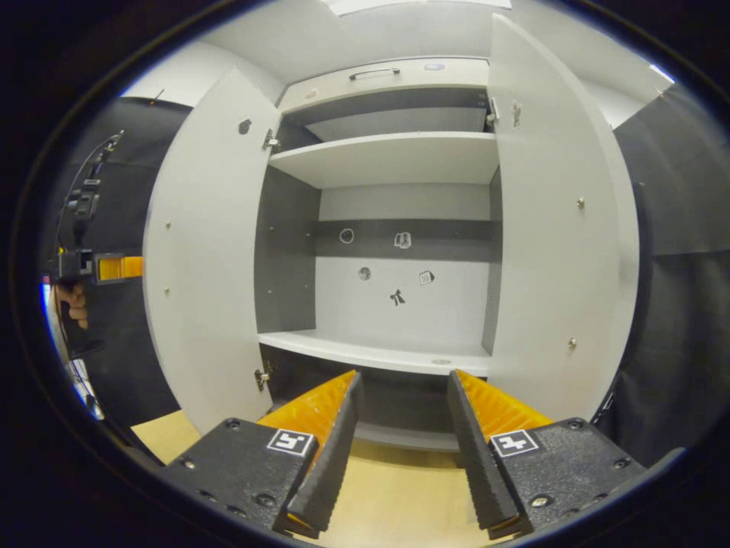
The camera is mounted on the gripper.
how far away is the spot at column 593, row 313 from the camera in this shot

8.3 centimetres.

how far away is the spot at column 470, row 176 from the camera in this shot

48.7 centimetres.

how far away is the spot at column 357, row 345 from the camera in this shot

52.3 centimetres.

